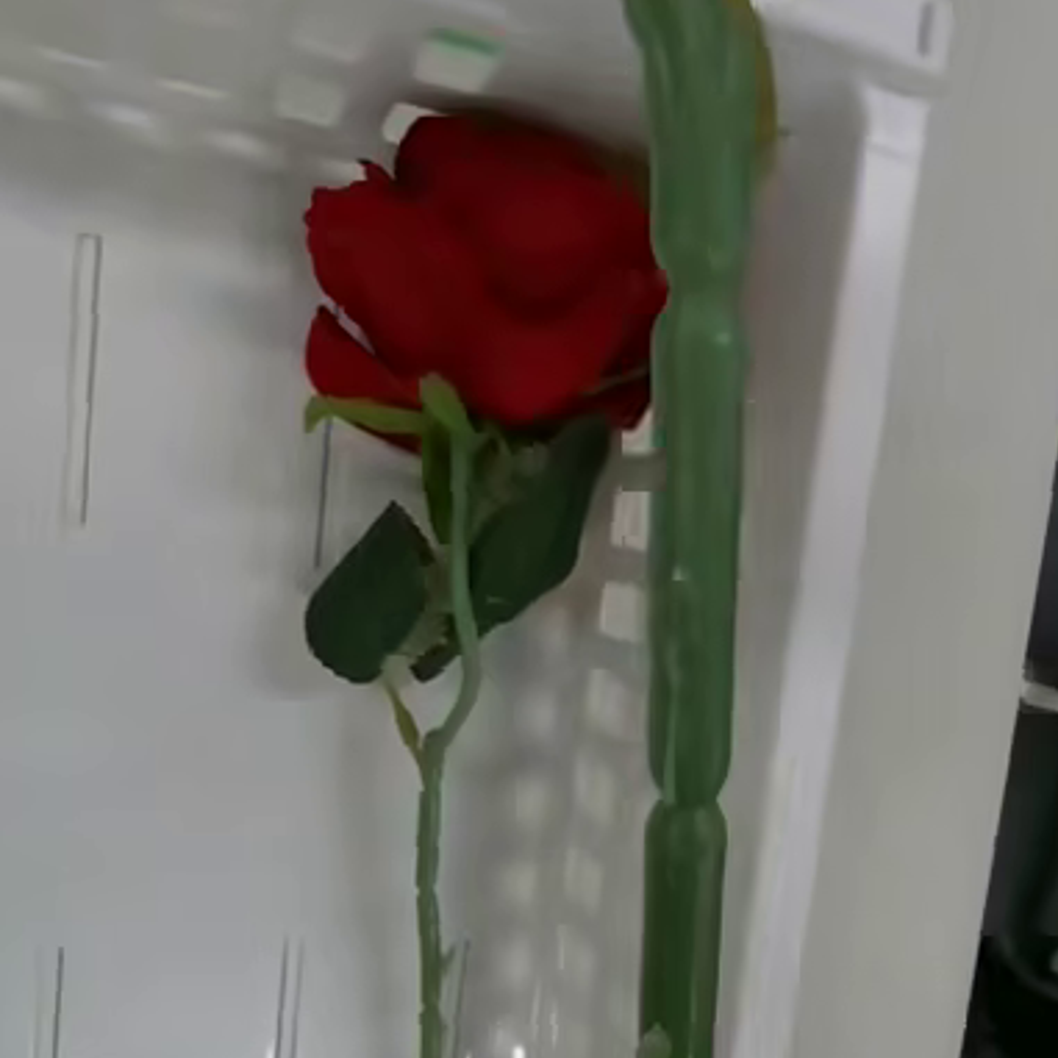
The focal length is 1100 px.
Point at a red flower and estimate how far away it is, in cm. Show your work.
Pixel: (487, 295)
Edge pixels: (461, 400), (508, 118)
Apparent span = sqrt((508 - 461)^2 + (400 - 118)^2) = 286 px
True span: about 6.2 cm
Distance = focal length * true span / apparent span = 1100 * 6.2 / 286 = 23.8 cm
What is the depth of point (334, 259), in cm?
24.4
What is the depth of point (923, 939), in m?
0.404
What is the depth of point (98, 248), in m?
0.257
